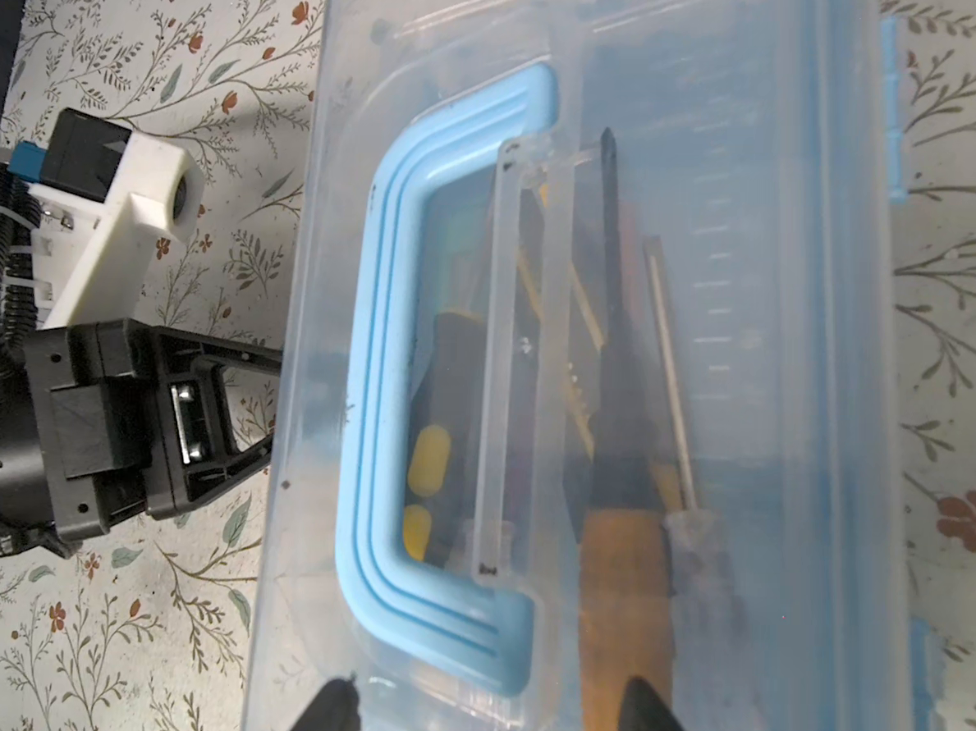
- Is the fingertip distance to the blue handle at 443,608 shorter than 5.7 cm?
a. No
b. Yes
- b
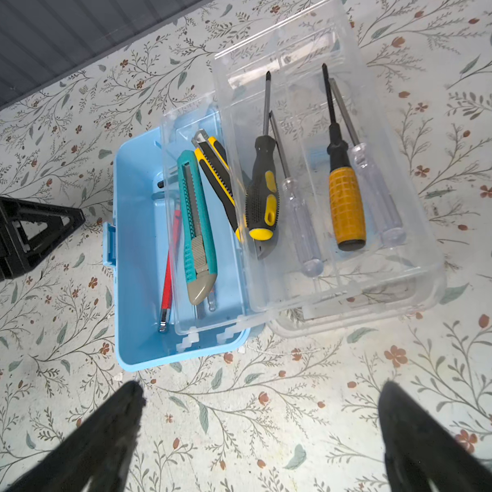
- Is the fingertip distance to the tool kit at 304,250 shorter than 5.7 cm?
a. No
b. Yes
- a
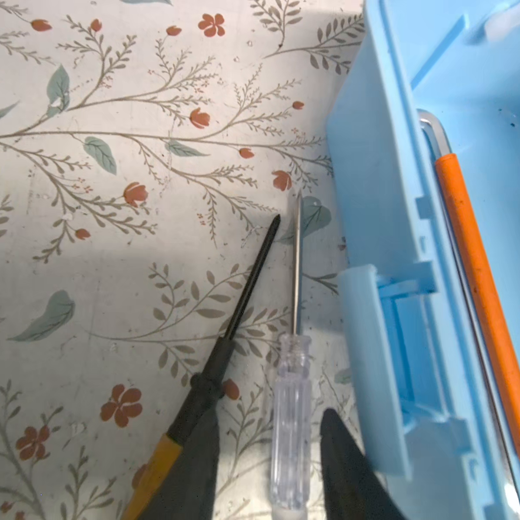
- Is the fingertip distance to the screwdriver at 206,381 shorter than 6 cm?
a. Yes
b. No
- a
